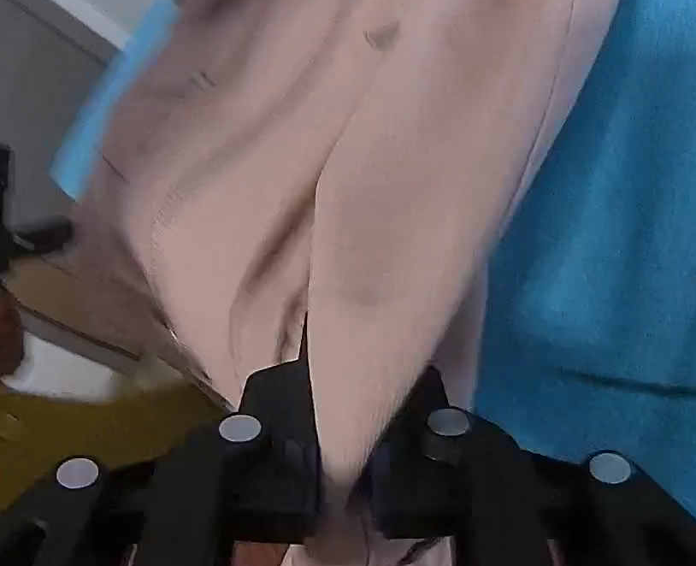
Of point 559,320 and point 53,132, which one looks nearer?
point 559,320

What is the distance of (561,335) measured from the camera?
0.12m

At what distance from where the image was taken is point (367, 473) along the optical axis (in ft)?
0.27

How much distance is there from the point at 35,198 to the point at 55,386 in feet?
2.20

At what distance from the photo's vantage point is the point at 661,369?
0.335 ft

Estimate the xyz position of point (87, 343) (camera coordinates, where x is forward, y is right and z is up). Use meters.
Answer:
(1.640, -0.880, -0.232)

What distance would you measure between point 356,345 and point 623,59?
0.11m

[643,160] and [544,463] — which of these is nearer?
[544,463]

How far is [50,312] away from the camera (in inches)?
59.31

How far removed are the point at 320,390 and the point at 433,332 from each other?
2.2 centimetres

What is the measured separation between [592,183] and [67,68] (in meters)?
1.63

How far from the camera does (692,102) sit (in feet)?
0.35

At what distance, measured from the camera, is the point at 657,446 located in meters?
0.10

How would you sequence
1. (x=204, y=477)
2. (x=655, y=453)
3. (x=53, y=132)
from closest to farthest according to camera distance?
(x=204, y=477) → (x=655, y=453) → (x=53, y=132)

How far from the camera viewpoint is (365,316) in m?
0.10

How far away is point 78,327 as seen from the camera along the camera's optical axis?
1582 millimetres

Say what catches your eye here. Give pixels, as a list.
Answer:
- pink coat [378, 52]

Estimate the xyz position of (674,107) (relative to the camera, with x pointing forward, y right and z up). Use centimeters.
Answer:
(11.0, 8.4, 4.1)
